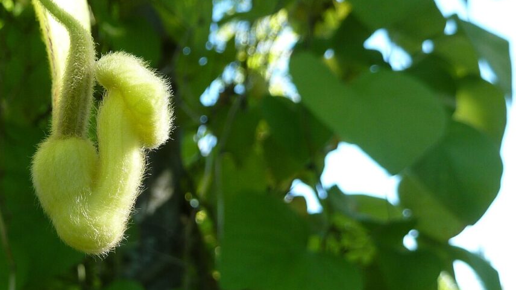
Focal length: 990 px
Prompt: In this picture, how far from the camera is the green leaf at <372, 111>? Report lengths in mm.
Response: about 662 mm

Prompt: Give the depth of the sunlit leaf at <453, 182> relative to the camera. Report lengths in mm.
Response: about 695 mm

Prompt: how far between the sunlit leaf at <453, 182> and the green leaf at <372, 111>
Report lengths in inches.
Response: about 3 in

